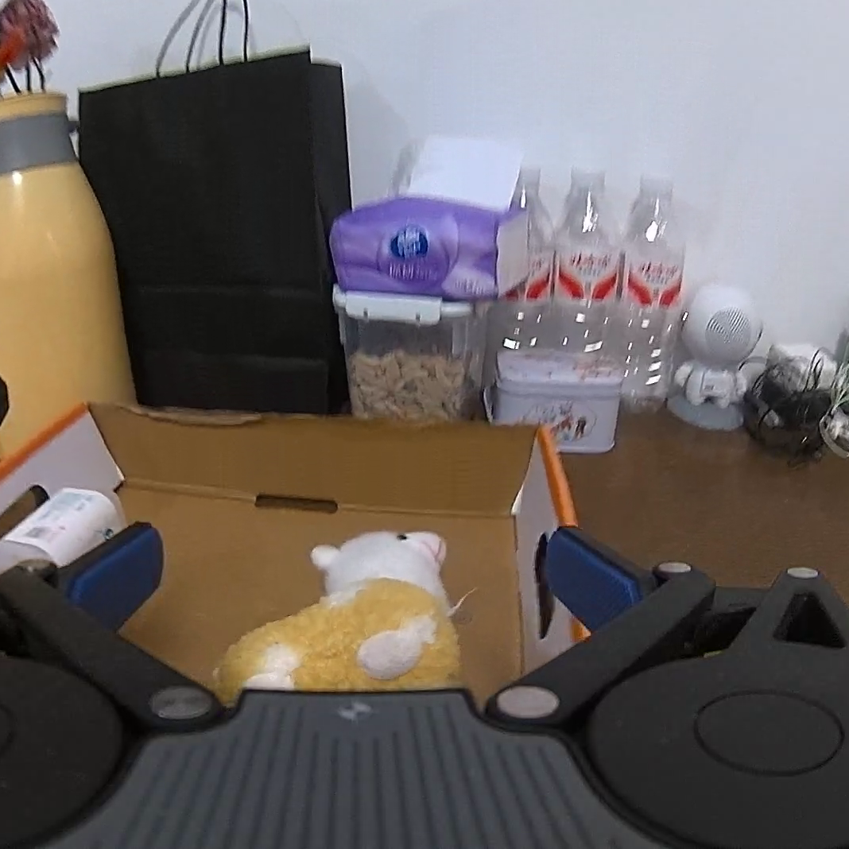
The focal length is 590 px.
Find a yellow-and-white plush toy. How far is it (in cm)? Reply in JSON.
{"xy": [379, 631], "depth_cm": 20.9}
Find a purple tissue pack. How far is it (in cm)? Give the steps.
Location: (401, 244)
Opposite edges: (424, 296), (432, 198)
Apparent size = √((432 − 424)² + (296 − 198)²) = 98 px
True size ≈ 7.7 cm
Depth = focal length × true size ÷ apparent size = 590 × 7.7 ÷ 98 = 46.4 cm
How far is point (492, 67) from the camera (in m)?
0.49
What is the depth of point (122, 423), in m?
0.41
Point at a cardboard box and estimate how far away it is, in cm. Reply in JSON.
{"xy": [242, 495], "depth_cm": 42.0}
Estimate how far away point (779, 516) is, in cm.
35.9
